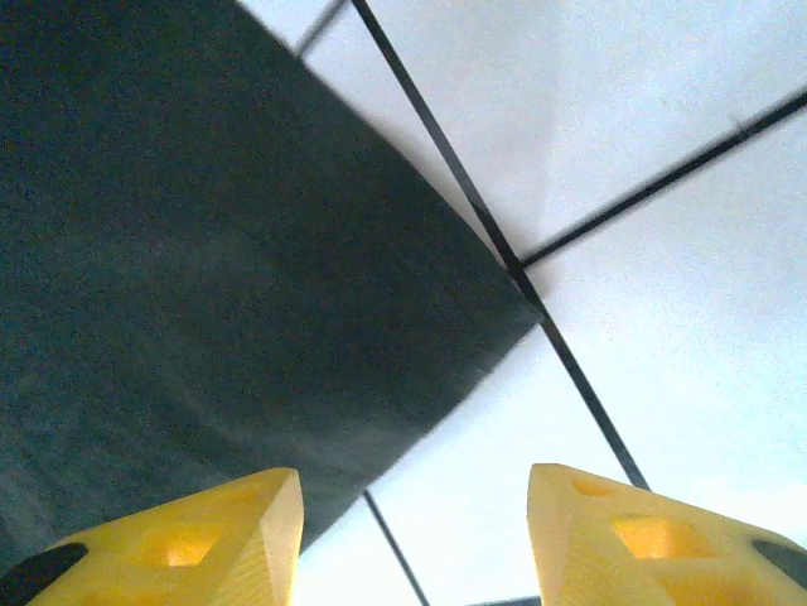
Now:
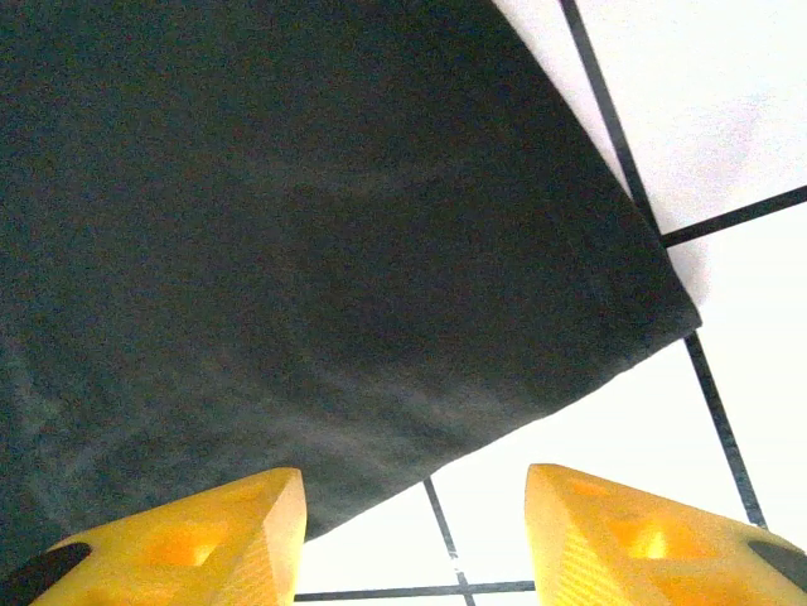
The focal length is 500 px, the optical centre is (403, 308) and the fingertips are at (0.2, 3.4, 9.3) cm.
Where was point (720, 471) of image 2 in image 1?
[609, 462]
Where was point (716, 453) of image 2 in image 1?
[601, 445]
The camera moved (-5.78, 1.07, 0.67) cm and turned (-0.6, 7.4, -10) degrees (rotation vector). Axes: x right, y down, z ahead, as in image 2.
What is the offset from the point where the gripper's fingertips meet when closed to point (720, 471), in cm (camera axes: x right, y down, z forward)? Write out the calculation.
Match in image 1: (609, 462)
Lens distortion: small
Without the rotation = (609, 462) rotated by (0.6, -7.4, 10) degrees = (509, 477)
Parallax in x = 509 - 720 = -211 px
Pixels from centre = 509 - 403 = 106 px
Depth = (focal length * move right - pixels from centre * move ahead) / parallax = (500 * (-5.78) - 106 * 0.67) / (-211) = (-2890 - 71.02) / (-211) = -2961.02 / (-211) = 14.0 cm
Right of the camera = (x - centre x) * depth / focal length = (720 - 403) * 14.0 / 500 = 8.9 cm
Down from the camera = (y - centre y) * depth / focal length = (471 - 308) * 14.0 / 500 = 4.6 cm
From the fingertips = (right, down, depth) - fingertips = (8.9, 4.6, 14.0) - (0.2, 3.4, 9.3) = (8.7, 1.2, 4.7) cm
Between the fingers? no
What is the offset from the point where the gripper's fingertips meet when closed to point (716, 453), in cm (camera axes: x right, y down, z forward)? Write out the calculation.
Match in image 1: (601, 445)
Lens distortion: small
Without the rotation = (601, 445) rotated by (0.6, -7.4, 10) degrees = (505, 460)
Parallax in x = 505 - 716 = -211 px
Pixels from centre = 505 - 403 = 102 px
Depth = (focal length * move right - pixels from centre * move ahead) / parallax = (500 * (-5.78) - 102 * 0.67) / (-211) = (-2890 - 68.34) / (-211) = -2958.34 / (-211) = 14.0 cm
Right of the camera = (x - centre x) * depth / focal length = (716 - 403) * 14.0 / 500 = 8.8 cm
Down from the camera = (y - centre y) * depth / focal length = (453 - 308) * 14.0 / 500 = 4.1 cm
From the fingertips = (right, down, depth) - fingertips = (8.8, 4.1, 14.0) - (0.2, 3.4, 9.3) = (8.6, 0.7, 4.7) cm
Between the fingers? no
